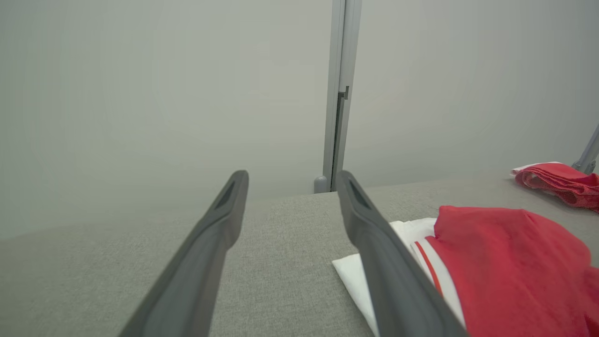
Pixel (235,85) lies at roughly 534 mm from the camera.
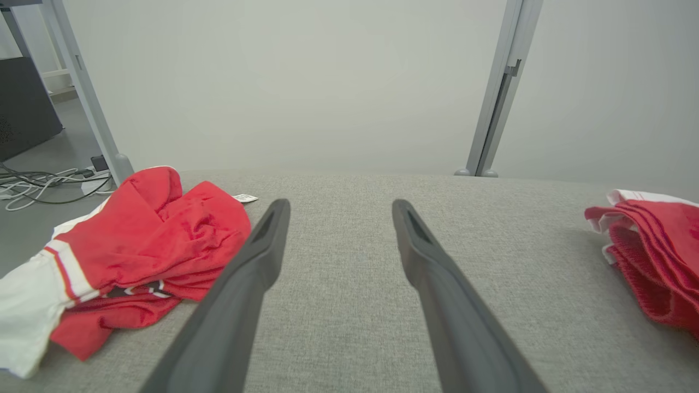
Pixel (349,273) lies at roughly 223 mm from the camera.
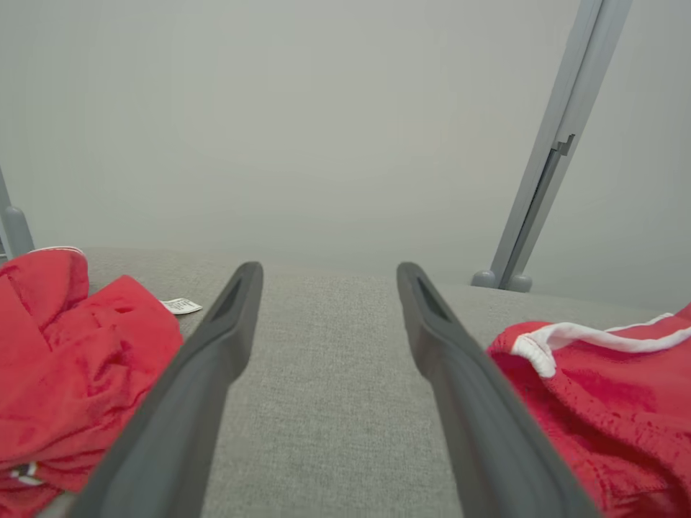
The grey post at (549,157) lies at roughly 578 mm from the camera.
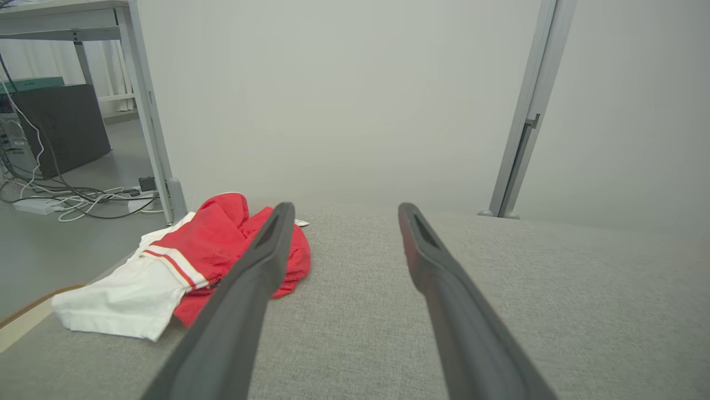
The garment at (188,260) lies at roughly 259 mm from the camera.
